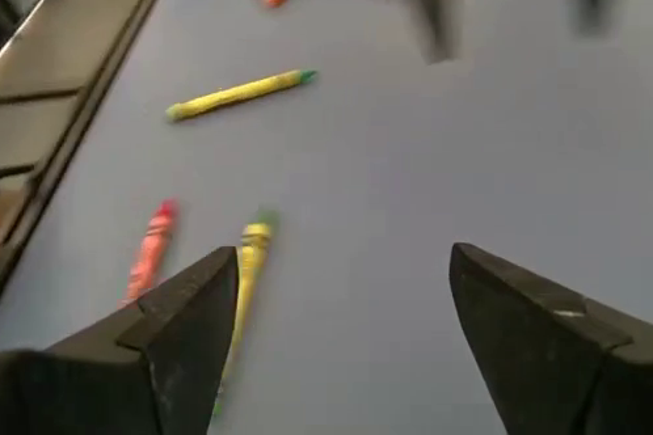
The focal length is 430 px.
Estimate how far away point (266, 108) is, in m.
0.26
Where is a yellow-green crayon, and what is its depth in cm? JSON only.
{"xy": [257, 233], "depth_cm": 19.0}
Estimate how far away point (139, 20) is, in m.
0.35
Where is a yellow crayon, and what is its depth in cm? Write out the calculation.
Pixel: (188, 109)
Edge pixels: (168, 115), (315, 70)
Size in the image = sqrt((315 - 168)^2 + (115 - 70)^2) = 154 px
True size: about 9.4 cm
Depth = focal length * true size / size in the image = 430 * 9.4 / 154 = 26.2 cm
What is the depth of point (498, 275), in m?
0.08
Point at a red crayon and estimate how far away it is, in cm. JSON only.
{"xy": [158, 233], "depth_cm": 20.3}
